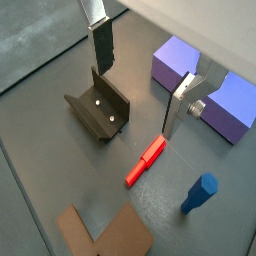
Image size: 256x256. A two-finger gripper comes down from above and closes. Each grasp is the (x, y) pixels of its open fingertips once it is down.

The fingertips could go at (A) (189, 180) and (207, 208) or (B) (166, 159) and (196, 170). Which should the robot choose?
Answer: A

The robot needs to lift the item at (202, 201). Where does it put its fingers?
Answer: [[188, 175], [211, 211]]

